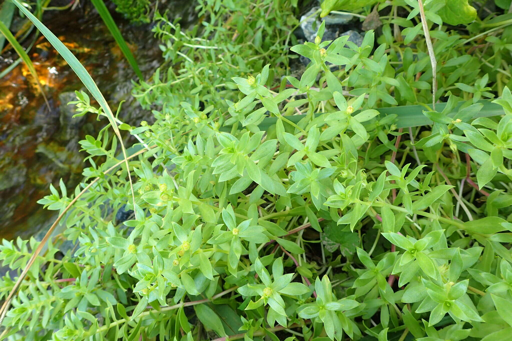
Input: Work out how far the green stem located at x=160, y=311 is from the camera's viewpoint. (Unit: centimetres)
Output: I'd say 23.7cm.
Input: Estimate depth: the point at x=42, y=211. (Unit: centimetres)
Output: About 49.8cm.
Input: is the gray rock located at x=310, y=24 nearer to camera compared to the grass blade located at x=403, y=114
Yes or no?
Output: No
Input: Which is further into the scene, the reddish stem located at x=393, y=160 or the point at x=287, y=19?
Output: The point at x=287, y=19 is farther.
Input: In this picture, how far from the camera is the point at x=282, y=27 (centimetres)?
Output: Its depth is about 36.2cm.
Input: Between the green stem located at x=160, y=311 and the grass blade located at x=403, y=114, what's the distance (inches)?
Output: ~7.2in
